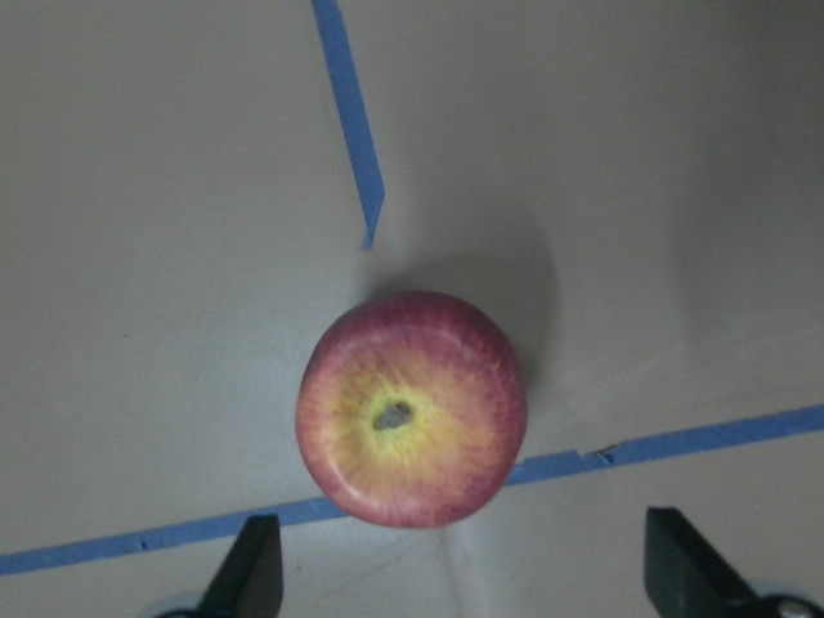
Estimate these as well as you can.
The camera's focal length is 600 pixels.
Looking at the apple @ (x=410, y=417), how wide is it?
2.6 in
